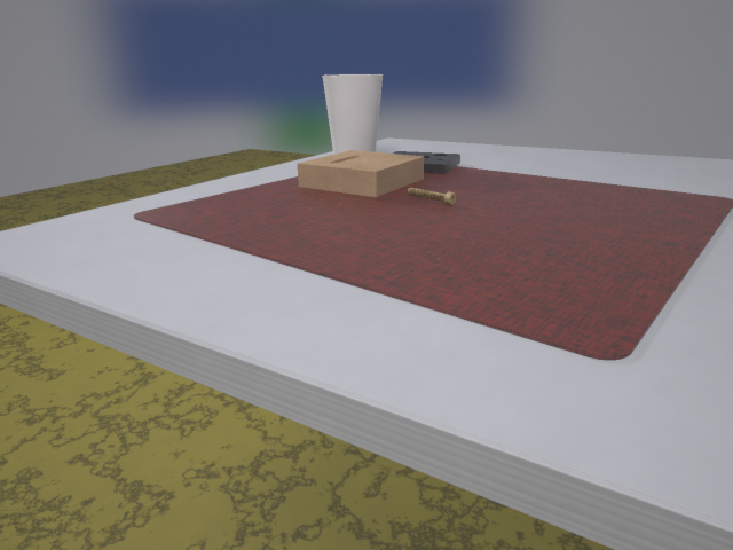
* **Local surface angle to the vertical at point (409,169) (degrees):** 0
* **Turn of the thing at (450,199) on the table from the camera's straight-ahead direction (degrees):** 45
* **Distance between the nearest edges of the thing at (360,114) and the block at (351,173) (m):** 0.039
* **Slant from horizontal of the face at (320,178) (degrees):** 90
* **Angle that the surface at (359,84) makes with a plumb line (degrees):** 6
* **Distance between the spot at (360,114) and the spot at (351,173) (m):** 0.169
